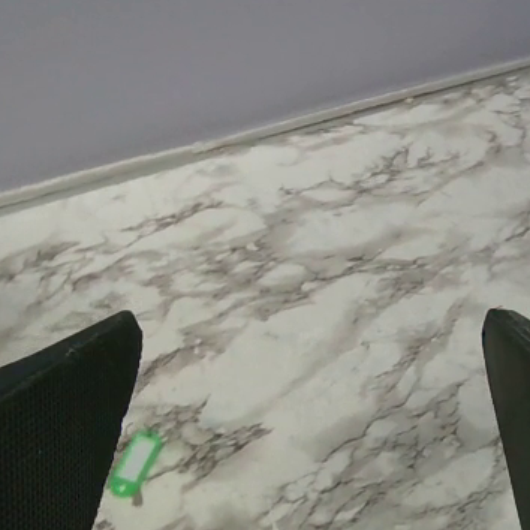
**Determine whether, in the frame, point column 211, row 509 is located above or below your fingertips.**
below

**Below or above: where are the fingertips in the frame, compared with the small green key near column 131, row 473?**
above

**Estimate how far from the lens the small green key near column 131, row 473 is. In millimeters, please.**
413

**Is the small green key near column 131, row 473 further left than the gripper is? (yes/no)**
yes

